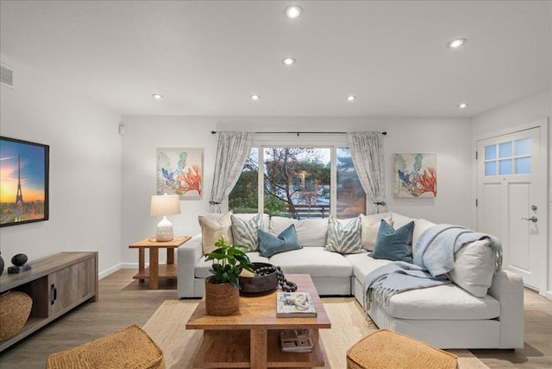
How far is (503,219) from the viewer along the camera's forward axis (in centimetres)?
409

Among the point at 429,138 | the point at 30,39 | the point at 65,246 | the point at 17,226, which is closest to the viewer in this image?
the point at 30,39

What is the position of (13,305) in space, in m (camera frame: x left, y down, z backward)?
(1.94, 0.89, -2.20)

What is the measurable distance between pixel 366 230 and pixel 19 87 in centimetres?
401

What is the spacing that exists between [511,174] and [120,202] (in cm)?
557

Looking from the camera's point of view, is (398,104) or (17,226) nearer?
(17,226)

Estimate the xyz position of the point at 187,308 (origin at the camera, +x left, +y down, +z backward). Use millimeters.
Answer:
(919, 1291, -3104)

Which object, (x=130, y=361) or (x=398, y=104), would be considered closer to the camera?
(x=130, y=361)

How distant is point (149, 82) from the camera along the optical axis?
3.21m

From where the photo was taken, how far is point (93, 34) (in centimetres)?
223

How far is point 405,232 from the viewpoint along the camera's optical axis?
345 cm

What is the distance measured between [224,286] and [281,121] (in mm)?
3221

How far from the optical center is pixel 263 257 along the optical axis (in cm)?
362

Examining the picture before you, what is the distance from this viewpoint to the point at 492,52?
2.50 meters

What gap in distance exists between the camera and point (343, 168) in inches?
187

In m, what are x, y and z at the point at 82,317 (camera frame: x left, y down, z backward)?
(1.87, 1.28, -2.88)

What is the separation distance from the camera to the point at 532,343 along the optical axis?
2.43 meters

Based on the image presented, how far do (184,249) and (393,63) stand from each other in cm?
283

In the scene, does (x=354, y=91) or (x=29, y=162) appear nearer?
(x=29, y=162)

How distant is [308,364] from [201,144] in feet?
11.7

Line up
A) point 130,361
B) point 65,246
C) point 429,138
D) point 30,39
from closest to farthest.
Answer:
point 130,361 → point 30,39 → point 65,246 → point 429,138

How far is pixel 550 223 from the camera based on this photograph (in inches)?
135

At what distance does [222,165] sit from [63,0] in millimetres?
2896
